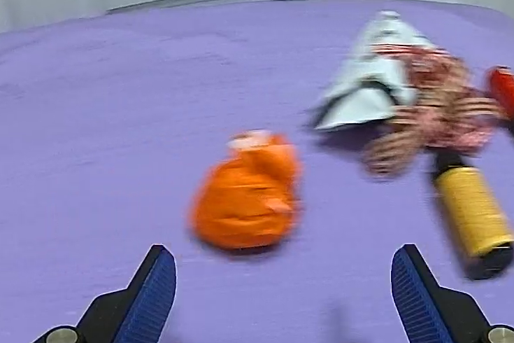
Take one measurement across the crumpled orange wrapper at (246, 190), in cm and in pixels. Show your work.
Physical span ≈ 4.2 cm
Endpoints: (203, 179), (298, 205)
Span in pixels = sqrt((298 - 203)^2 + (205 - 179)^2) = 98 px
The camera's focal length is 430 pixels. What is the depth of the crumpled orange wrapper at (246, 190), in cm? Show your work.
Distance from the camera = focal length * physical span / span in pixels = 430 * 4.2 / 98 = 18.4 cm
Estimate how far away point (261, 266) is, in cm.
18.1
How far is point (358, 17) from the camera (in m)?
0.362
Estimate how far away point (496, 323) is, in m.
0.157
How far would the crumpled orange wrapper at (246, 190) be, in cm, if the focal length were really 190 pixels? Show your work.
Distance from the camera = focal length * physical span / span in pixels = 190 * 4.2 / 98 = 8.1 cm
